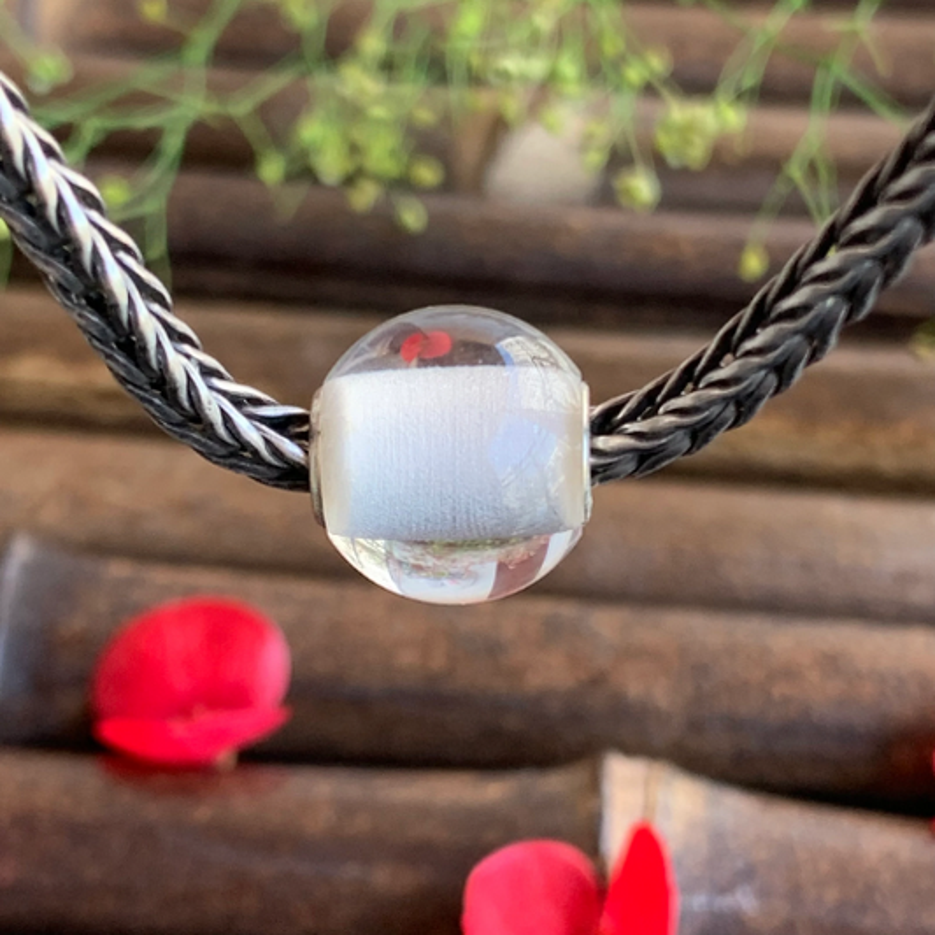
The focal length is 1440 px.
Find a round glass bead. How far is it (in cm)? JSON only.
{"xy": [451, 453], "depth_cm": 6.0}
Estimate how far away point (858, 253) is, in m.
0.059
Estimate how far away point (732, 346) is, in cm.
6.2
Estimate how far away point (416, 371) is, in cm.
6.1
